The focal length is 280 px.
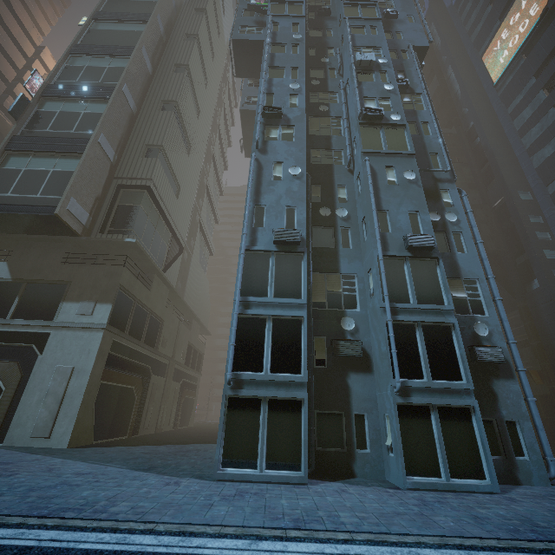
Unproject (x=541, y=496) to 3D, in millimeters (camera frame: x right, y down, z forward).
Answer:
(8259, 6849, 8680)

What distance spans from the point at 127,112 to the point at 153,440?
25375 mm

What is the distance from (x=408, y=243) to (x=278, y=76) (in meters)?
14.6

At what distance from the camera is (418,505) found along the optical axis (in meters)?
7.25

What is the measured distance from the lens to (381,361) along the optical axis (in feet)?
36.1

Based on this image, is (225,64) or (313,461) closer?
(313,461)

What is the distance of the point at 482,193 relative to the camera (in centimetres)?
3073

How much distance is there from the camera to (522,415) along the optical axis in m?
11.1

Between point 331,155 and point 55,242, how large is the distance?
19293 mm

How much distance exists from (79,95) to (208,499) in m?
27.9

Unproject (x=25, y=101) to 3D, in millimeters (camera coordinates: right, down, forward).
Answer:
(-18582, -13017, 20469)

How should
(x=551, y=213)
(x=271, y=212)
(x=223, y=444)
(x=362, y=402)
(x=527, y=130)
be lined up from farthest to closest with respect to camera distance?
(x=527, y=130), (x=551, y=213), (x=271, y=212), (x=362, y=402), (x=223, y=444)

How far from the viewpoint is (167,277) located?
2550 cm

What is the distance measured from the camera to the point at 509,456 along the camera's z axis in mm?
10453

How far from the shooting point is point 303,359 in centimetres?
1044

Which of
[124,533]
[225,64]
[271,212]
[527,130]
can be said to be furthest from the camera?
[225,64]

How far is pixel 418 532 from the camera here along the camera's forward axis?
18.1ft

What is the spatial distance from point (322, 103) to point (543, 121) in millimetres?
25040

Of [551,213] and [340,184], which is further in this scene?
[551,213]

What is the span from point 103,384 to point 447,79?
54.2 meters

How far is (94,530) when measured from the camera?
16.9ft

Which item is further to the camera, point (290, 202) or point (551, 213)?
point (551, 213)

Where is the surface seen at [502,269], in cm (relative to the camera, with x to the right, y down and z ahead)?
(2201, -81, 2714)
